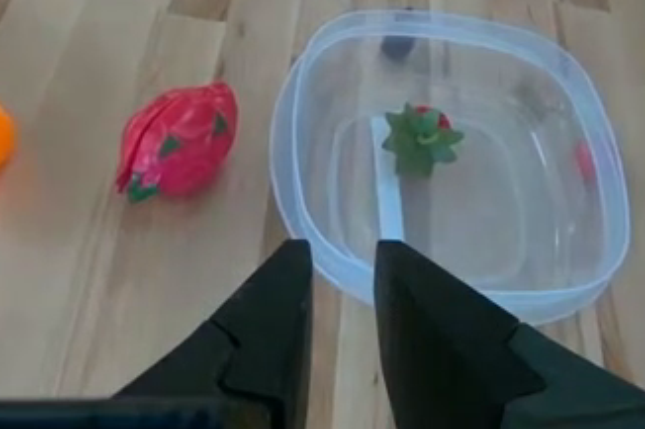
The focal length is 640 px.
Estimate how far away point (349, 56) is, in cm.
39.7
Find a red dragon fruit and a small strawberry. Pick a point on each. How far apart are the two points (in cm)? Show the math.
Red dragon fruit: at (179, 139), depth ≈ 30.1 cm
Small strawberry: at (418, 139), depth ≈ 36.3 cm
Offset in the image plane ≈ 12.4 cm
Depth offset = 36.3 - 30.1 = 6.2 cm
Total distance = sqrt(offset in the image plane^2 + depth offset^2) = sqrt(12.4^2 + 6.2^2) = 13.9 cm
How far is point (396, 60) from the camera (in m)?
0.40
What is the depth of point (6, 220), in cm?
31.6
